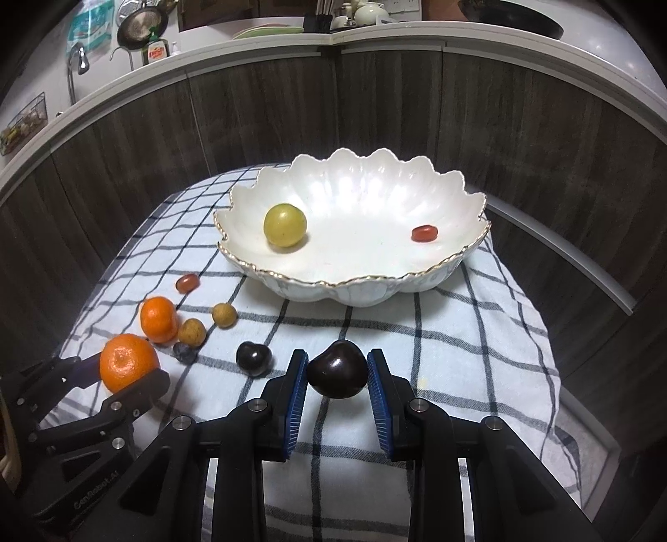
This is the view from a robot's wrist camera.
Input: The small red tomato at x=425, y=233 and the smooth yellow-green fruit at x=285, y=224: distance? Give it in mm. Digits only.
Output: 150
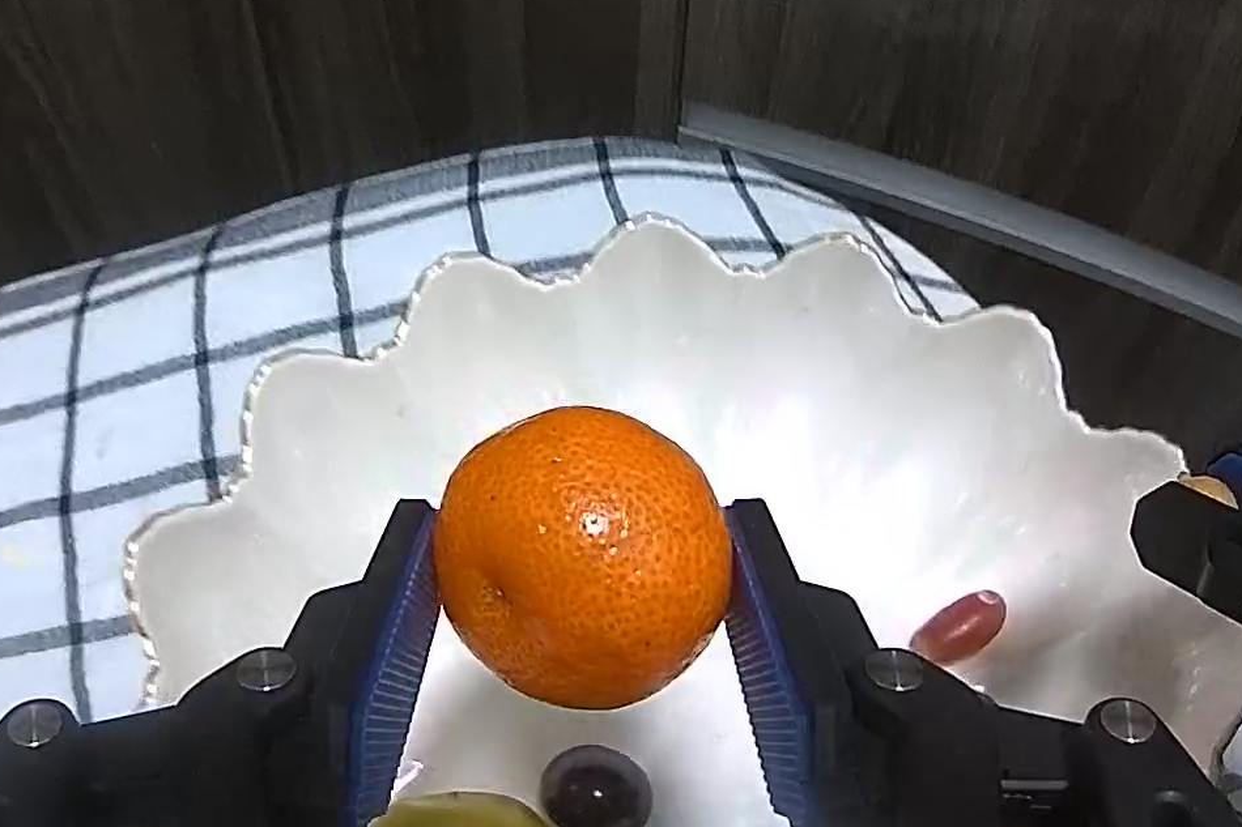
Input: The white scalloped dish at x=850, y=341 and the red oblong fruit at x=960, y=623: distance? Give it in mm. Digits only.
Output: 94
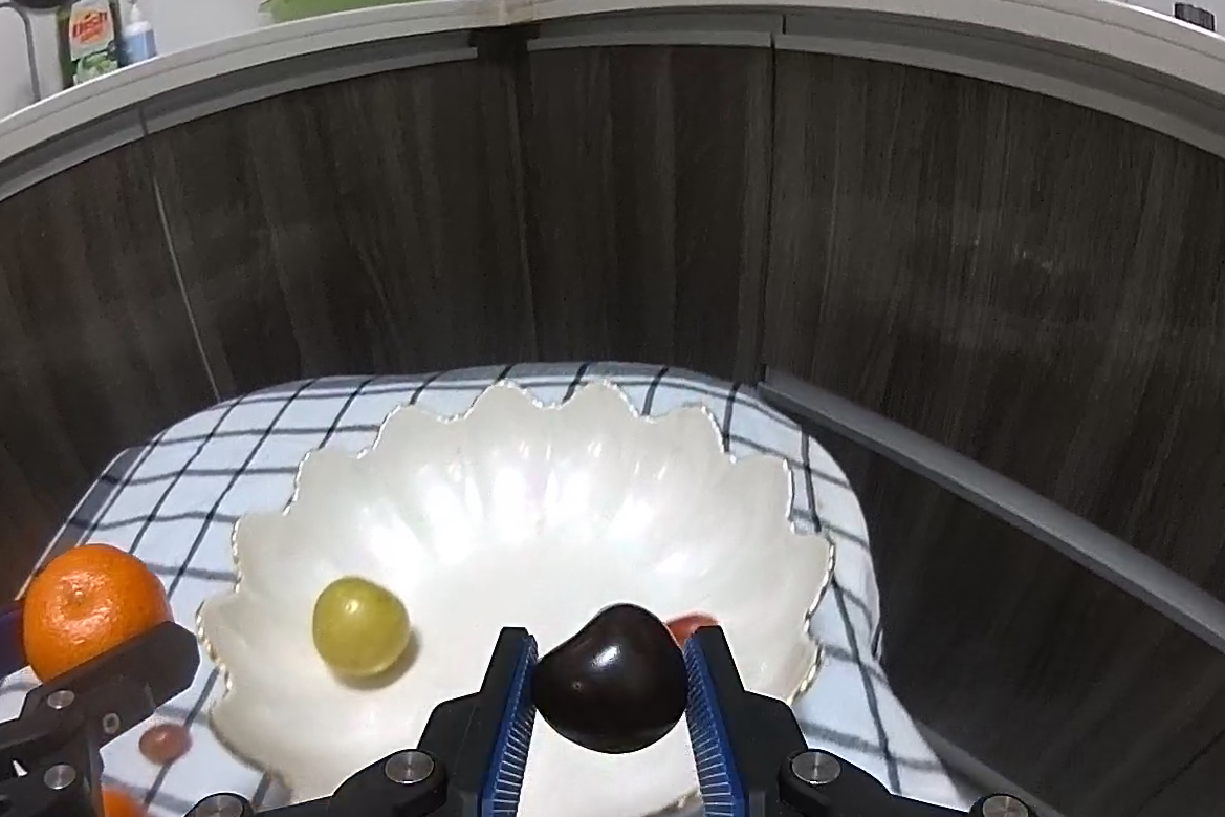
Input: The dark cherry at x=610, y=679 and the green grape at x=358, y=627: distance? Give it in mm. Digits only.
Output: 201
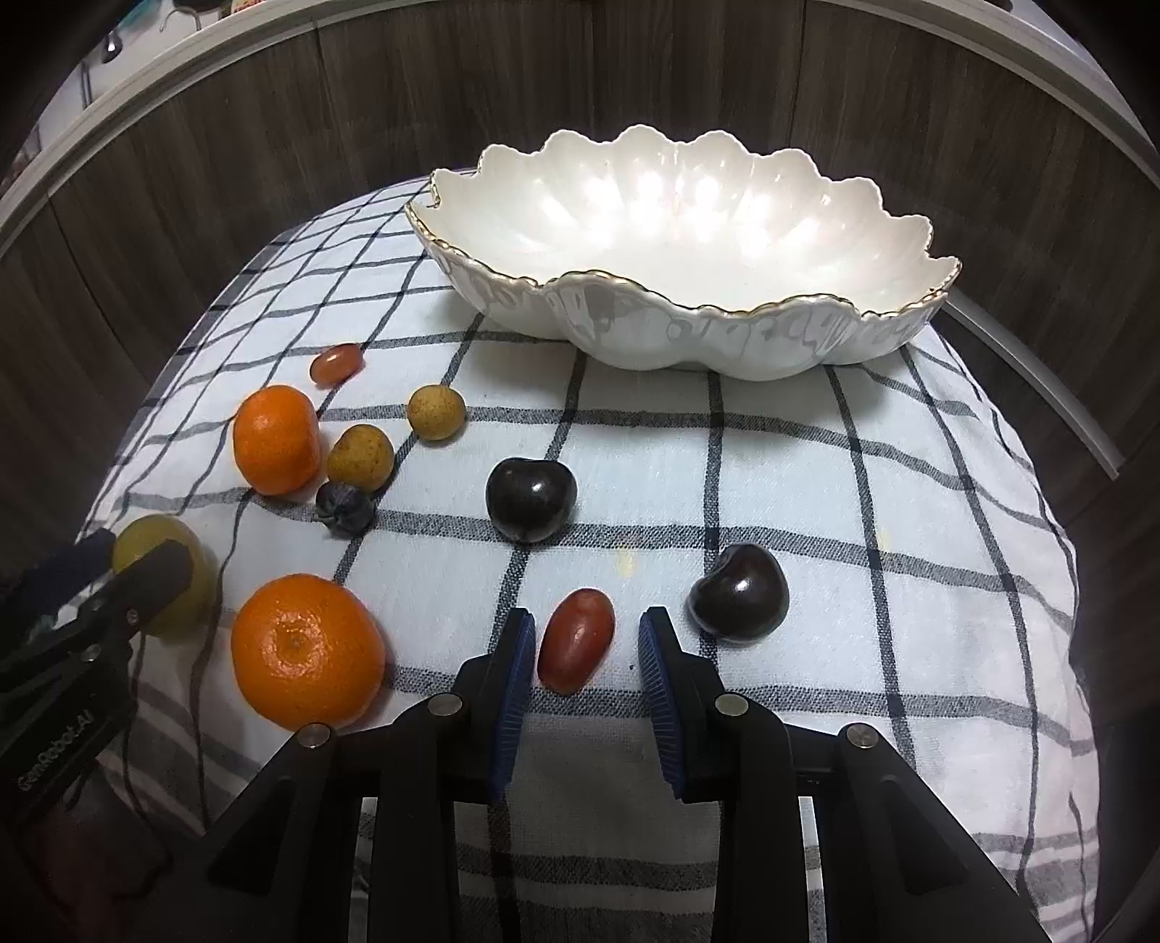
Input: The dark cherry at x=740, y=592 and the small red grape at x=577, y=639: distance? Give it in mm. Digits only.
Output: 45
